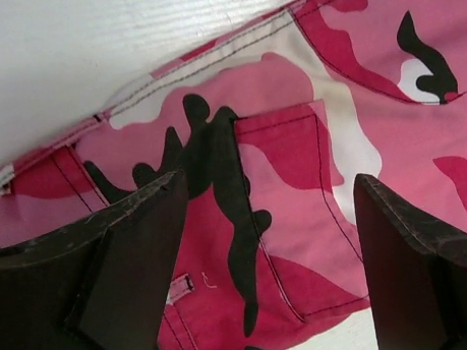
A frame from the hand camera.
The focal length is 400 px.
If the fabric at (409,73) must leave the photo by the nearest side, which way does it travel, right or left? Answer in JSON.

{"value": "right"}

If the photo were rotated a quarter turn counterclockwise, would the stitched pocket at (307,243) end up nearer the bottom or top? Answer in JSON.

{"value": "top"}

